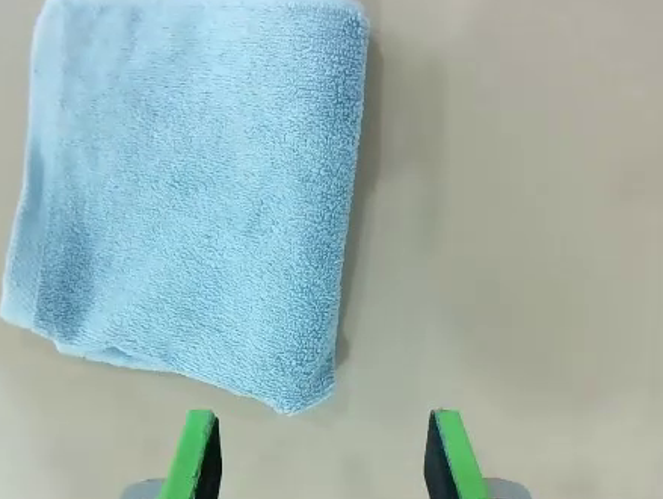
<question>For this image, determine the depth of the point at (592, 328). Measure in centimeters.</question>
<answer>23.7</answer>
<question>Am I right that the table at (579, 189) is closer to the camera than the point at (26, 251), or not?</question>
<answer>yes</answer>
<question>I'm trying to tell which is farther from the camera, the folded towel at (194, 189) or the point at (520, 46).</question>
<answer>folded towel at (194, 189)</answer>
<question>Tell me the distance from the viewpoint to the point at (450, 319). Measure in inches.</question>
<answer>9.9</answer>
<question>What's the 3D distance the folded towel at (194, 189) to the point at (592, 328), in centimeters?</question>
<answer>20.2</answer>
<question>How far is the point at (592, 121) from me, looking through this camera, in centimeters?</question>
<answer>21.8</answer>
